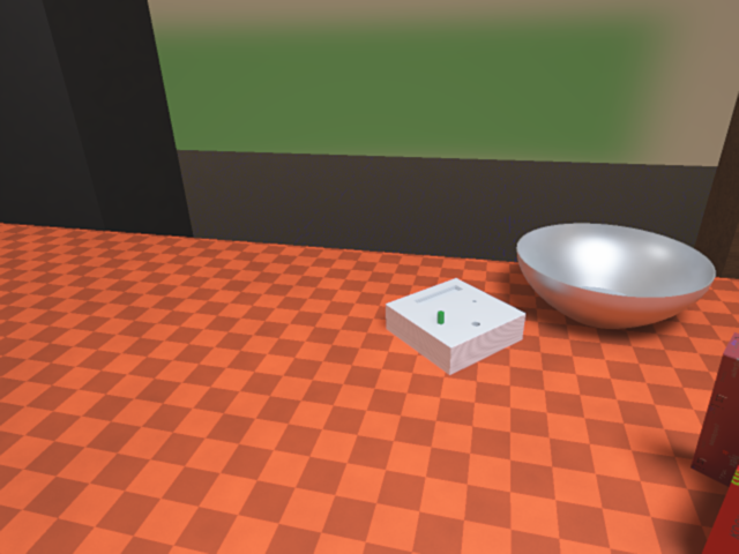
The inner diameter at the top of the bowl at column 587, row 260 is 16.8 centimeters.
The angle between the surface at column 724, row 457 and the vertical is 18°.
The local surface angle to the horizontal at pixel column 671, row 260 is 63°.
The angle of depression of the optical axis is 26°.
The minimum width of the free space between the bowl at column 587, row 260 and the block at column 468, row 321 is 2.8 centimeters.
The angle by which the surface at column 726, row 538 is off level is 90°.
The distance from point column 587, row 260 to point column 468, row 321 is 19.9 centimeters.
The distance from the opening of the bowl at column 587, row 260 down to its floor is 5.6 centimeters.
